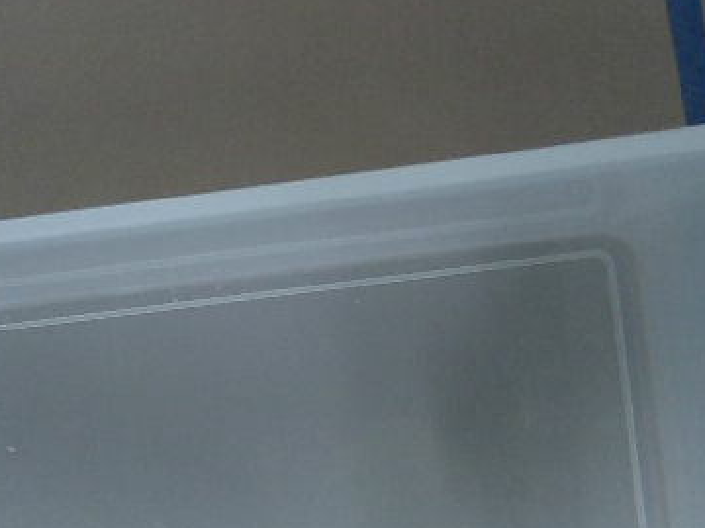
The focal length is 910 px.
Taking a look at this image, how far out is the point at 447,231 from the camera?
0.272m

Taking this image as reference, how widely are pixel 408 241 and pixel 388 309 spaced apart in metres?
0.021

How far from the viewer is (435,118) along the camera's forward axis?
0.905ft

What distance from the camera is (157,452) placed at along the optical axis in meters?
0.264

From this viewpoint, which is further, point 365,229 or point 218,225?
point 365,229

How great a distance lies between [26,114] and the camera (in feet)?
0.885

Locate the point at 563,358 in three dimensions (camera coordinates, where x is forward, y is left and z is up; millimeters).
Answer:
(272, -61, -28)

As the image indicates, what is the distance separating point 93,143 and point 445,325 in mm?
118

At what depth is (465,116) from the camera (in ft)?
0.907

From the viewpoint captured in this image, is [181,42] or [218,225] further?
[181,42]

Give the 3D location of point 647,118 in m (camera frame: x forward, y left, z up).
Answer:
(0.279, -0.085, 0.042)

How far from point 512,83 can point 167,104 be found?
0.102 m

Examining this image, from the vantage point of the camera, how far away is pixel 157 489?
0.263 meters

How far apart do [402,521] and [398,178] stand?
0.131m

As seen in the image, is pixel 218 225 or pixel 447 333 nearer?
pixel 218 225

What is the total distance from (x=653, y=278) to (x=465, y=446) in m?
0.072

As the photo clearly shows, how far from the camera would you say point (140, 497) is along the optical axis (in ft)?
0.861

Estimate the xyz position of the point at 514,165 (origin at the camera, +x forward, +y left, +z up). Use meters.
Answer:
(0.173, -0.029, 0.018)

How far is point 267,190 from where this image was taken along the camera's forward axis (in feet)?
0.558

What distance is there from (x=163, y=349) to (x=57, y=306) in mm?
34

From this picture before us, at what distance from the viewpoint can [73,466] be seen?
0.860 ft
